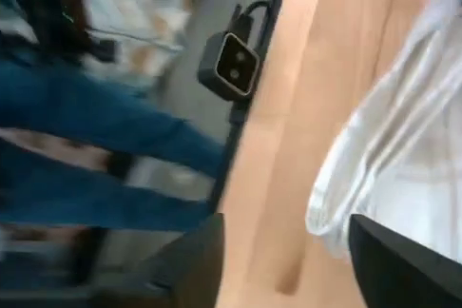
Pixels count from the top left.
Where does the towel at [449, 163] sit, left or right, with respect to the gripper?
Right.

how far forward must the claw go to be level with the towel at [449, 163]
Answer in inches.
2.1 inches.

